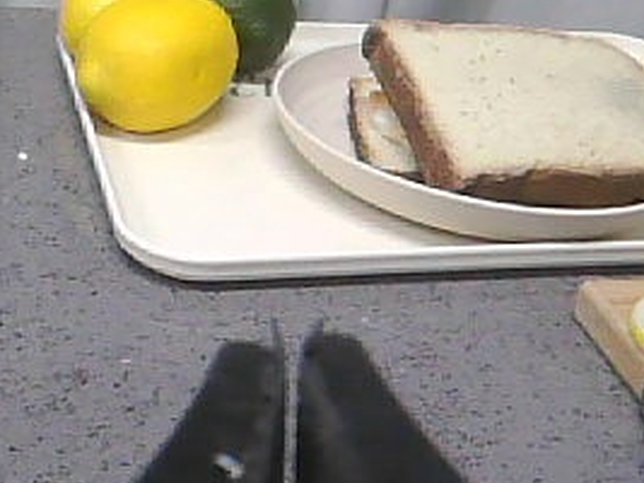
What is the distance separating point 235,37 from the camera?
23.27 inches

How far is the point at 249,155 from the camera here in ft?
1.773

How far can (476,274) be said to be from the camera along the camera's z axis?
48.0 cm

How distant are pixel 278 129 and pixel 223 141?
33 millimetres

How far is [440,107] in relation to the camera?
19.52 inches

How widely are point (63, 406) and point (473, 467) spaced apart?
12.7 centimetres

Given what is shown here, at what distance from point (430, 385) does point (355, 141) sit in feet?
0.547

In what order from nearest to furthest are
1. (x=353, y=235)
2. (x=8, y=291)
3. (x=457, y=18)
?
1. (x=8, y=291)
2. (x=353, y=235)
3. (x=457, y=18)

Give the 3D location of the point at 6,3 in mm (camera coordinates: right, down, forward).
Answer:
(-189, -142, 695)

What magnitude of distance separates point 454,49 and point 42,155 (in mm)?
189

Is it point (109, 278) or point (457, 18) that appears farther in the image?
point (457, 18)

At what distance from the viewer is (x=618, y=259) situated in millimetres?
494

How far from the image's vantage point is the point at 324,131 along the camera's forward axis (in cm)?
57.3

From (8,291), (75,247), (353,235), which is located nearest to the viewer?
(8,291)

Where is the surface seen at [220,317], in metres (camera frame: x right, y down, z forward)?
(-0.036, 0.027, 0.421)

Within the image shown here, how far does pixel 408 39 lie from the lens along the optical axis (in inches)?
20.65

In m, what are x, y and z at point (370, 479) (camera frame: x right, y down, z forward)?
(0.004, 0.018, 0.091)

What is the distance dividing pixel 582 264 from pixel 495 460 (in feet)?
0.452

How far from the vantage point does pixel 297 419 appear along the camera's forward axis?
0.372ft

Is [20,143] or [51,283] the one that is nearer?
[51,283]

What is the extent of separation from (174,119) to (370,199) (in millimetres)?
102

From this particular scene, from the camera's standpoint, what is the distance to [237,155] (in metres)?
0.538

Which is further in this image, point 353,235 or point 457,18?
point 457,18
